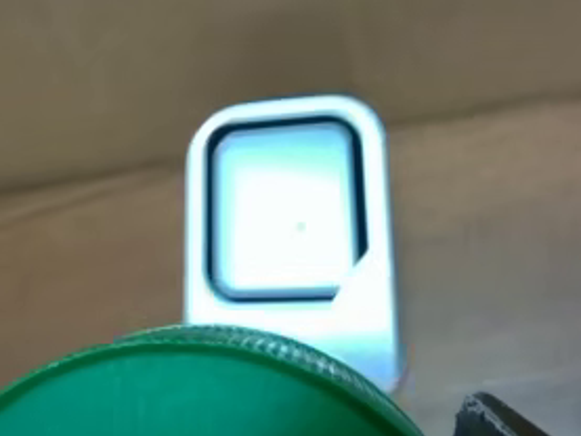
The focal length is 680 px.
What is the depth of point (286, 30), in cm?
34.6
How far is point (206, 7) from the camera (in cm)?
33.5
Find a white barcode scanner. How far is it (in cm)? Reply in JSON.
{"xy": [290, 267], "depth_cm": 29.1}
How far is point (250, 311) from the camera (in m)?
0.289
